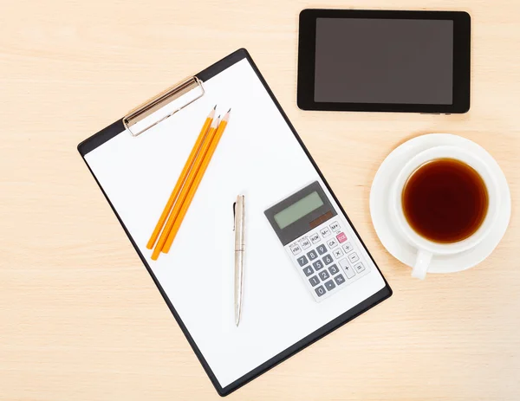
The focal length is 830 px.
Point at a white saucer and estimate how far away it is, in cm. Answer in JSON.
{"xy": [396, 236], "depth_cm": 92.2}
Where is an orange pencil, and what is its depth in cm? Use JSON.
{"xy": [195, 183], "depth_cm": 94.1}
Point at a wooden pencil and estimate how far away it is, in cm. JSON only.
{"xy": [181, 178], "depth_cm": 94.6}
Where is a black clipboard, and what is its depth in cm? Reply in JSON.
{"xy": [298, 345], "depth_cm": 93.3}
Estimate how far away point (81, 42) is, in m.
0.96
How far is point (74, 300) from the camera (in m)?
0.95
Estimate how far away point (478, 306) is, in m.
0.93
